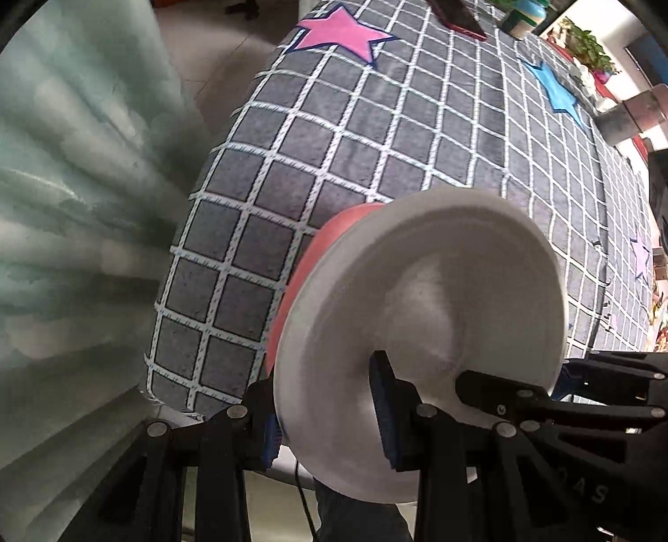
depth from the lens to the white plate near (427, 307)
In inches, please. 5 inches
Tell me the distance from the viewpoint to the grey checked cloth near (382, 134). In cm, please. 19 centimetres
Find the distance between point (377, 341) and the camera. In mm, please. 127 millimetres
